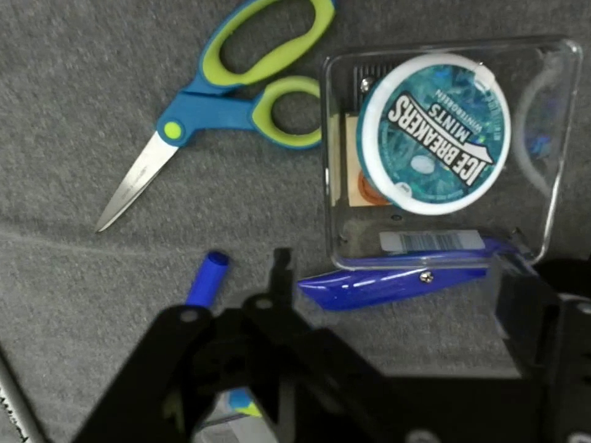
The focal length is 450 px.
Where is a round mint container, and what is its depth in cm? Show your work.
Pixel: (435, 119)
Edges: (433, 54), (433, 215)
Size in pixels = 215 - 54 = 161 px
Actual size ≈ 7.1 cm
Distance = focal length · actual size / size in pixels = 450 · 7.1 / 161 = 19.8 cm
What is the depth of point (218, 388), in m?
0.115
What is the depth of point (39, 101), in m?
0.271
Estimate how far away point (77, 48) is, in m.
0.257
